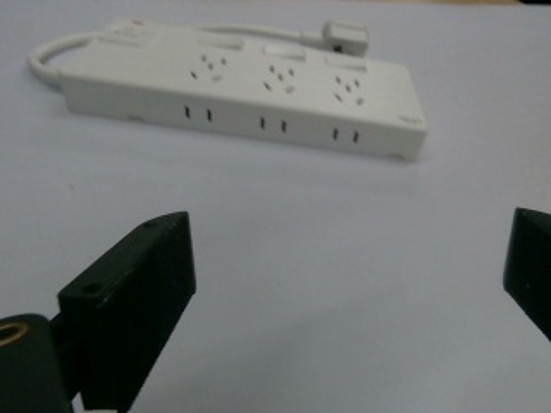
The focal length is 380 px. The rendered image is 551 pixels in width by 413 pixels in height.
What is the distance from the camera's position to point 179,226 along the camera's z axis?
9.0 cm

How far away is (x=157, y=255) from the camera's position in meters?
0.080

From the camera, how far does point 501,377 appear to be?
13.9 cm

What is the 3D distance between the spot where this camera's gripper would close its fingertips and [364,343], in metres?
0.060

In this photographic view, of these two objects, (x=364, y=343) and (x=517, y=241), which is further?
(x=364, y=343)

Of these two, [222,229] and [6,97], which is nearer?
[222,229]

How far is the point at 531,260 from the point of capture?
0.081 m

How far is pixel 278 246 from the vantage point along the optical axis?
6.92 inches

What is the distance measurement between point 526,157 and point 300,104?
167 millimetres

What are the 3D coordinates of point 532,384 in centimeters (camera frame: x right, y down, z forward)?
(10.2, 7.1, 13.8)

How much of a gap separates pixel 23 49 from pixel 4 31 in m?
0.030

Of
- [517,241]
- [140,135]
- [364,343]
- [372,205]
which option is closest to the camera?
[517,241]

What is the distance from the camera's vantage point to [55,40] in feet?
0.899

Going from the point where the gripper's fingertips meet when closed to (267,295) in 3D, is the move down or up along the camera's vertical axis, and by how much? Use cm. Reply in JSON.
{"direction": "down", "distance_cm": 3.0}

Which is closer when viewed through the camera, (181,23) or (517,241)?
(517,241)

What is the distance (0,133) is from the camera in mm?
213

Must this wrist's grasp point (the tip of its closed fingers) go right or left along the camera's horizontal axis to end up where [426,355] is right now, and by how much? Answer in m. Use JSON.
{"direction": "right", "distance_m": 0.040}

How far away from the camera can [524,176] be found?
0.764 ft

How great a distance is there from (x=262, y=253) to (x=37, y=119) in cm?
15.5

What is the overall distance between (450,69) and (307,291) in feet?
0.929

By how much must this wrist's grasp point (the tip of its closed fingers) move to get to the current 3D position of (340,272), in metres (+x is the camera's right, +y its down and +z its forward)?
(0.009, 0.023, 0.056)

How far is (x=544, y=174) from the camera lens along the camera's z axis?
236 millimetres

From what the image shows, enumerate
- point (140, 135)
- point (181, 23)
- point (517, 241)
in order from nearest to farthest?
point (517, 241)
point (140, 135)
point (181, 23)

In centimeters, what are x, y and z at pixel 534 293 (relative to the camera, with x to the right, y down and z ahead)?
(5.9, 2.0, 8.0)

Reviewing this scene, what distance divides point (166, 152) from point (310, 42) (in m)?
0.150

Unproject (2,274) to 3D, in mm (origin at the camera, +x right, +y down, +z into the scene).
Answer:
(-106, 26, 155)

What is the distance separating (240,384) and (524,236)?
4.04 inches
